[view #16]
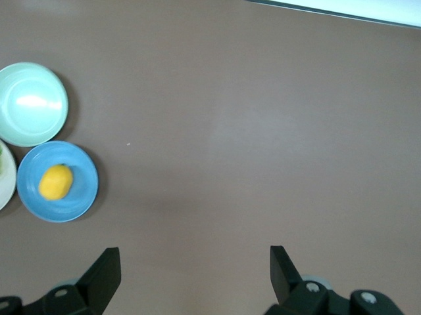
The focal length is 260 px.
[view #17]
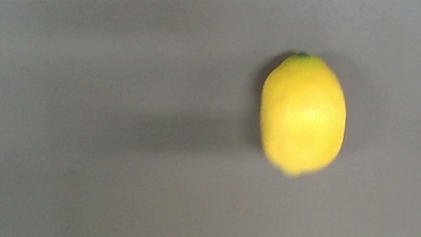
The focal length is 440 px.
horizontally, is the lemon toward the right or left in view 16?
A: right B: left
B
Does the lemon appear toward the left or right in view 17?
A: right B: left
A
